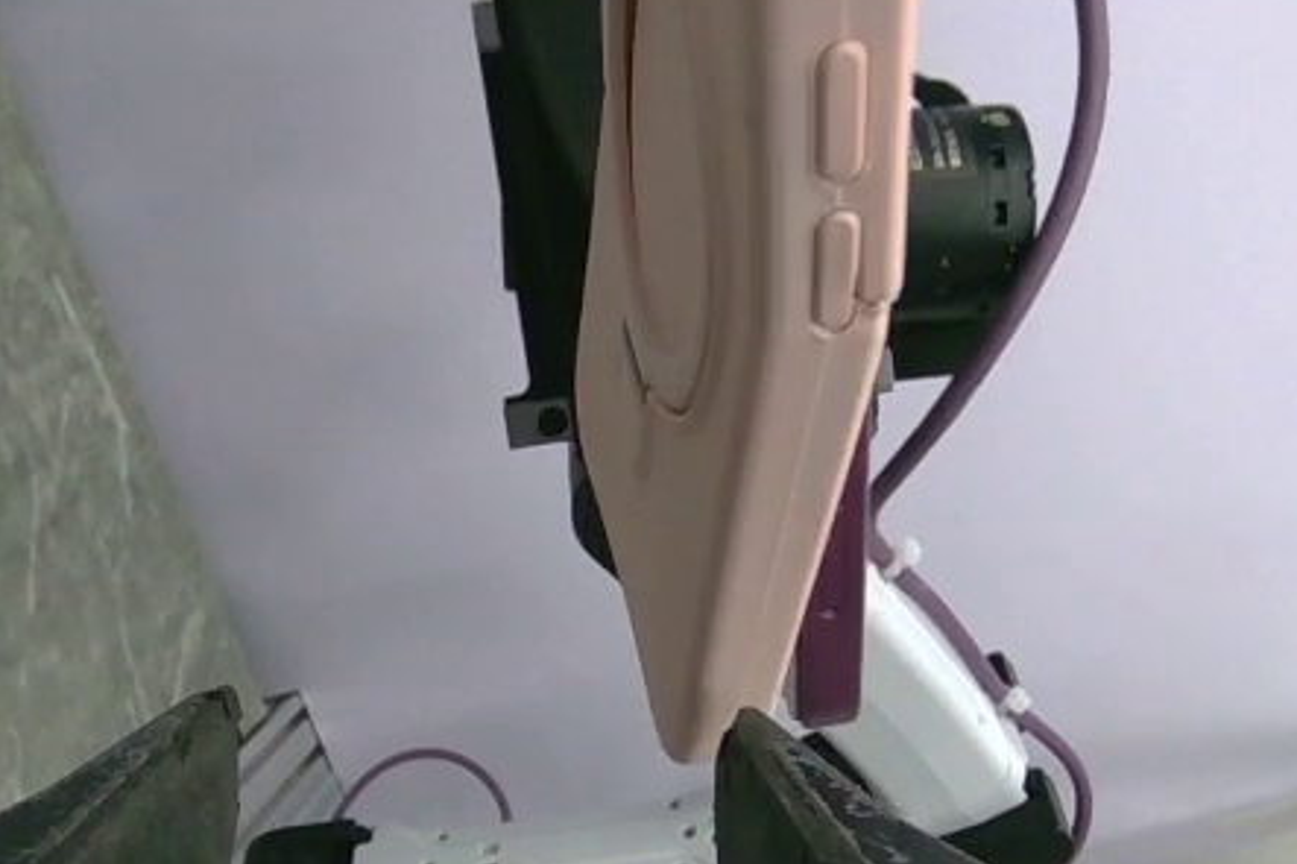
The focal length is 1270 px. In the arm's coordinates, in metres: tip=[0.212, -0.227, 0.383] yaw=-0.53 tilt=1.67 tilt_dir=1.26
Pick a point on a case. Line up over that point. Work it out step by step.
Case: pixel (727, 306)
Where the gripper would land: (477, 724)
Offset right in the image ~ -0.041 m (measured in the arm's xy plane; from this camera angle, the point appears right of the landing spot)
Offset up in the image ~ -0.004 m
Image right, in the arm's axes = (cos(yaw), sin(yaw)) = (cos(-0.53), sin(-0.53)) = (0.863, -0.506)
Image up, in the arm's axes = (-sin(yaw), cos(yaw)) = (0.506, 0.863)
Move = offset right * image right + offset up * image up = -0.041 * (0.863, -0.506) + (-0.004) * (0.506, 0.863) = (-0.037, 0.017) m
Goal = tip + move = (0.212, -0.227) + (-0.037, 0.017) = (0.175, -0.210) m
Distance to move = sqrt((-0.037)**2 + 0.017**2) = 0.041 m
Lined up to begin with (within 0.02 m)? 0.041 >= 0.02, so no
